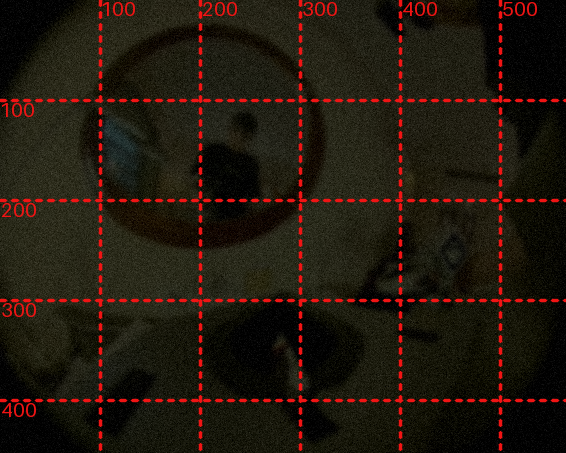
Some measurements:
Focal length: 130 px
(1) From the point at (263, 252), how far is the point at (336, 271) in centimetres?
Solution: 51.3 centimetres.
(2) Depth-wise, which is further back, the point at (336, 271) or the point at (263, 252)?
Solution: The point at (336, 271).
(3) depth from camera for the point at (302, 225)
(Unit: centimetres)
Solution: 51.9 centimetres.
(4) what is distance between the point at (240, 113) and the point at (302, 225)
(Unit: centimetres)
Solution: 43.8 centimetres.
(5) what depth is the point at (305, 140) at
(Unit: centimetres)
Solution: 45.7 centimetres.
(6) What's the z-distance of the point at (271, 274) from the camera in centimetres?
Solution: 47.9 centimetres.
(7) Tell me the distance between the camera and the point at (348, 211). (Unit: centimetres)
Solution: 68.6 centimetres.
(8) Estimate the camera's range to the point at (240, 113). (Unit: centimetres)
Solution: 31.8 centimetres.
